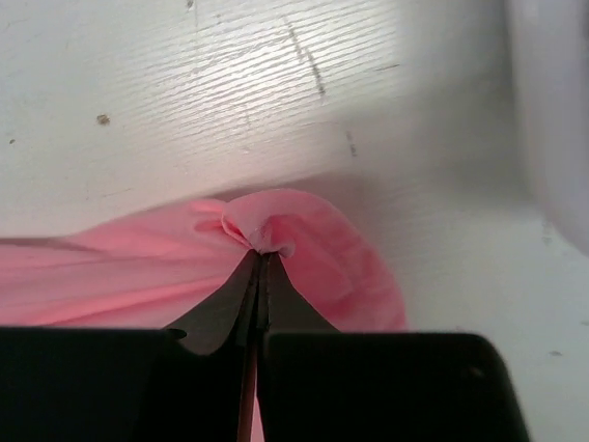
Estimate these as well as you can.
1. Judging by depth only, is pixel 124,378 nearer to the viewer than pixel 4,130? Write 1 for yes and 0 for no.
1
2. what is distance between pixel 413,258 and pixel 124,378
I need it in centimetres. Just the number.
19.4
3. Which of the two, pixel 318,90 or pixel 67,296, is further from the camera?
pixel 67,296
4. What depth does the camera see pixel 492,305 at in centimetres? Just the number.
21.4
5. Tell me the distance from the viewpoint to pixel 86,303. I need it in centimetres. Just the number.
22.9
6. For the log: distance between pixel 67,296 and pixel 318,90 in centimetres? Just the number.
18.1
